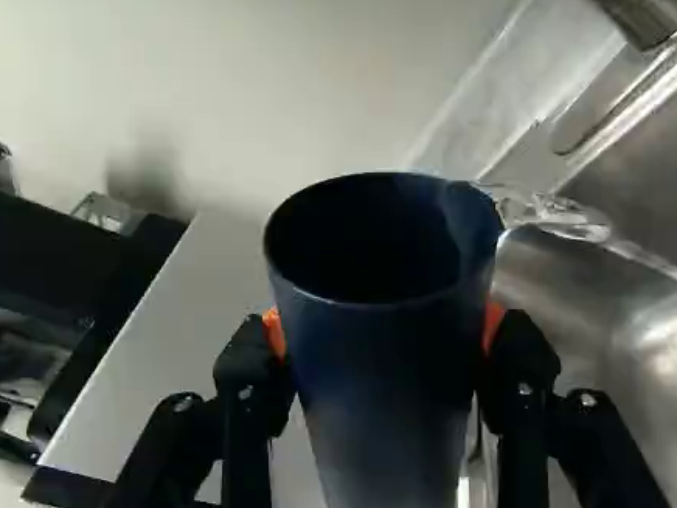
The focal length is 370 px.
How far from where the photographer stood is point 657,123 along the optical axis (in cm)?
25.7

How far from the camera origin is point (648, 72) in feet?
0.819

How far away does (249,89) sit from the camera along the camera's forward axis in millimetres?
490

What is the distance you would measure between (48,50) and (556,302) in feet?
2.336

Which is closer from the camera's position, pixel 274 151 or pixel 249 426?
pixel 249 426

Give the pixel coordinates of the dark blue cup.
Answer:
(392,426)

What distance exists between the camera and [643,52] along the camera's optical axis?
25.5cm

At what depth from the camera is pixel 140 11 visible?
44.6 cm

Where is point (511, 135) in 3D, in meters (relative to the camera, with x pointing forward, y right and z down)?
(0.421, 0.209, -0.143)

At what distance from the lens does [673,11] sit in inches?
8.69

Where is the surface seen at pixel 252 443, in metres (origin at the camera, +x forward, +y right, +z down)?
(0.115, -0.024, 0.054)

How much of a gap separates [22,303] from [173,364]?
7.21 inches

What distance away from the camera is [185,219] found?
0.724 m

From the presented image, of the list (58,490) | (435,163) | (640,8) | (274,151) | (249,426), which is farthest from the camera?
(274,151)

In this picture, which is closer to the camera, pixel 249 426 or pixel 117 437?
pixel 249 426

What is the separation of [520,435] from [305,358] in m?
0.067

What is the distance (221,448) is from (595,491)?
0.110m

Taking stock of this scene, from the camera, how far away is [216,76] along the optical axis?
0.488 metres
